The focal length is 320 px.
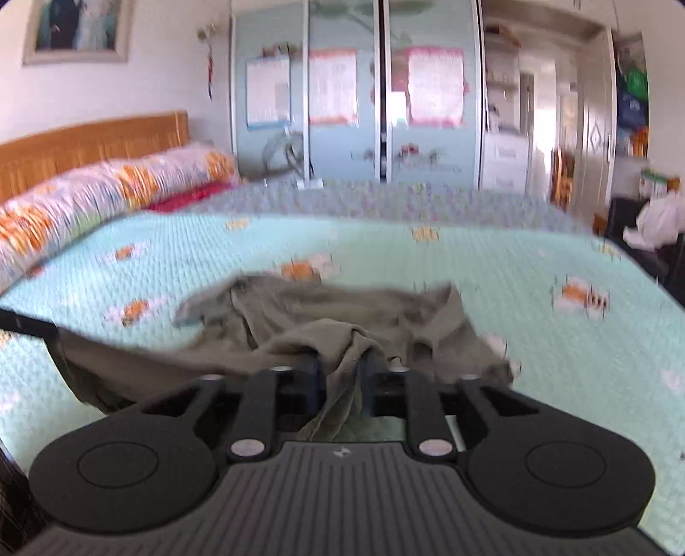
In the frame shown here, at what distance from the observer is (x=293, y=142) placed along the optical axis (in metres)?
2.440

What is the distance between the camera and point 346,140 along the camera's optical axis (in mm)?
2353

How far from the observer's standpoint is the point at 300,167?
2.528 metres

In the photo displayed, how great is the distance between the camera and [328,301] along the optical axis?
51.4 centimetres

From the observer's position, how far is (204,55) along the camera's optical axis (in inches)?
73.67

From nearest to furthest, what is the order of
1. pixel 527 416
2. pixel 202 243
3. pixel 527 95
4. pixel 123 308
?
pixel 527 416
pixel 123 308
pixel 202 243
pixel 527 95

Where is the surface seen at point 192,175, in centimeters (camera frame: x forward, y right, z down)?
(134.8, -71.8, -49.3)

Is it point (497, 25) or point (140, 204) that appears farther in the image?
point (497, 25)

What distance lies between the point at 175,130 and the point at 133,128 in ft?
1.142

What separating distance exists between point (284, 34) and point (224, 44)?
53.4 cm

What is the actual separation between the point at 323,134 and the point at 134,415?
8.544 feet

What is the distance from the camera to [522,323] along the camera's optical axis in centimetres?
44.5

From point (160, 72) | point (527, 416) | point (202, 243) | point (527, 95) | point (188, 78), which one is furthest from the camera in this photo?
point (527, 95)

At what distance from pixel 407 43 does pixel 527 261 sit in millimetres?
2116

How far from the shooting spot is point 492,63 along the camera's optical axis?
197.0cm

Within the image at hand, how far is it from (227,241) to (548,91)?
3905 mm

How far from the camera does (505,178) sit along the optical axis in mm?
2149

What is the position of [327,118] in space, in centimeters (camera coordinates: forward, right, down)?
(230.8, -12.6, -127.2)

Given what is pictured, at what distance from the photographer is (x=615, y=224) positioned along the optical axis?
1231 millimetres

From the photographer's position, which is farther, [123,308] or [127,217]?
[127,217]

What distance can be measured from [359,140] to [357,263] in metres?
1.964

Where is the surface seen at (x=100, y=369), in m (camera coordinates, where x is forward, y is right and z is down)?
(0.162, -0.163, 0.060)

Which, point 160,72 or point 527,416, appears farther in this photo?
point 160,72
